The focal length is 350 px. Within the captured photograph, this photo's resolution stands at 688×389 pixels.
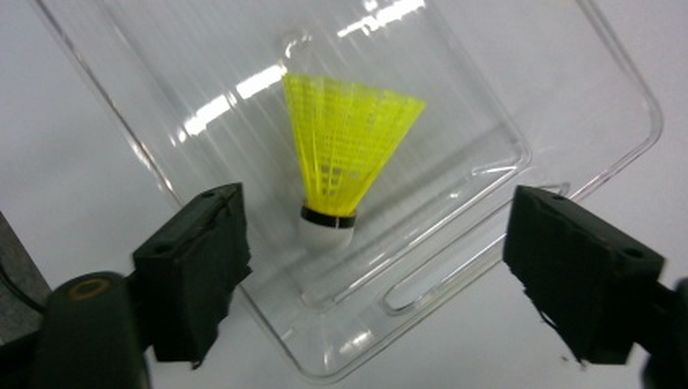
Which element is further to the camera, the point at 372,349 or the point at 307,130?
the point at 372,349

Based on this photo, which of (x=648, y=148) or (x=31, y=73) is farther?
(x=648, y=148)

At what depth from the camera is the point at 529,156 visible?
0.661 feet

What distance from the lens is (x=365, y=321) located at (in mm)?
193

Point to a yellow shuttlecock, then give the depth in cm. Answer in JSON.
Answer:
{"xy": [349, 146], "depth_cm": 15.5}

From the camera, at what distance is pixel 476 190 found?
19.9 cm

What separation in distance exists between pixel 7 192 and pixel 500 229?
0.262 meters

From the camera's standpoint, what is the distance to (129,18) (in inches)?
7.17

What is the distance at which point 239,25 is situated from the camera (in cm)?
18.7

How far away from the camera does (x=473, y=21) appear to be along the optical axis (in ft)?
0.653

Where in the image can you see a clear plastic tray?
[489, 98]

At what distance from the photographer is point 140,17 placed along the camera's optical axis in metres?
0.183

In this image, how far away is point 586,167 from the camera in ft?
0.672

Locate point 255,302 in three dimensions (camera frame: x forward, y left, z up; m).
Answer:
(0.187, 0.047, -0.057)

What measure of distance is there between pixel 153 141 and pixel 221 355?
118mm

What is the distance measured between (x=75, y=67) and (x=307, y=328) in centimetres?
18.2

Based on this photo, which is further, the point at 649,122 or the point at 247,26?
the point at 649,122

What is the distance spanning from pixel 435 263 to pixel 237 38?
0.535ft

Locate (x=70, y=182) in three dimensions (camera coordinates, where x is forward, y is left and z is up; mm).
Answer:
(180, 141, 6)
